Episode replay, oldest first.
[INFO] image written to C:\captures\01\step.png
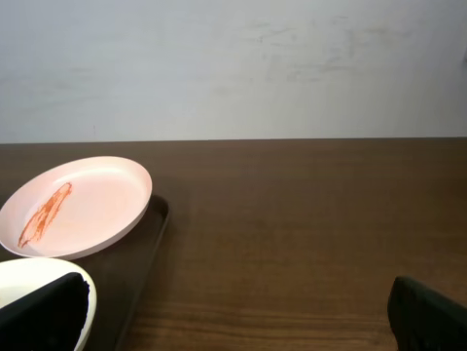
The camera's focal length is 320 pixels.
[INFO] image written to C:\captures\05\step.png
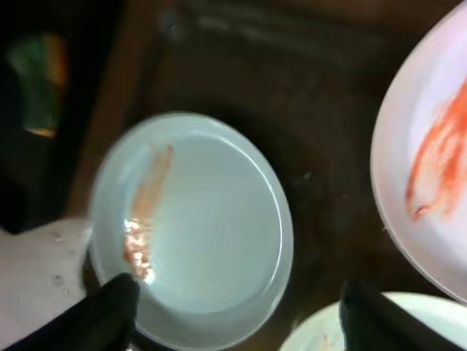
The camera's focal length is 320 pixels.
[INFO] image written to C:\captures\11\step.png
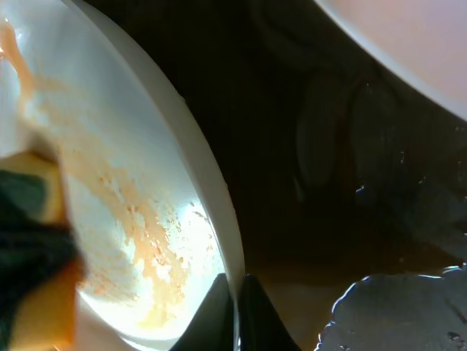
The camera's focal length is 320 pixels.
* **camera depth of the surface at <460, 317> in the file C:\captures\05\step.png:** 20 cm
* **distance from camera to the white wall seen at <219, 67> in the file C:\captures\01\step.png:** 57 cm
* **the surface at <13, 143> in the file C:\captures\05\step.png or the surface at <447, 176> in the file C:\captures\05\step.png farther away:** the surface at <13, 143> in the file C:\captures\05\step.png
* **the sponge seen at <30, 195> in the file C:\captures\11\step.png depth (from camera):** 15 cm
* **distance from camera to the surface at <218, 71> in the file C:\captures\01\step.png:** 57 cm
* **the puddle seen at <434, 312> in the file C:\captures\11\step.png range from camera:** 8 cm
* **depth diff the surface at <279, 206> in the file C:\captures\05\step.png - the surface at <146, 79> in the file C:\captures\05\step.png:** -6 cm
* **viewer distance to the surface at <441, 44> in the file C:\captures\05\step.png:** 18 cm
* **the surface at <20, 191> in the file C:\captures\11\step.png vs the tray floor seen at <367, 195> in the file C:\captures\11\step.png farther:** the surface at <20, 191> in the file C:\captures\11\step.png
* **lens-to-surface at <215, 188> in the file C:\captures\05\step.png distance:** 27 cm
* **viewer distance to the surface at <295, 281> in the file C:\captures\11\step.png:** 10 cm
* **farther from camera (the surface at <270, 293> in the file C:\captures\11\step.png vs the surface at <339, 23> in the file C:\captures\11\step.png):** the surface at <270, 293> in the file C:\captures\11\step.png
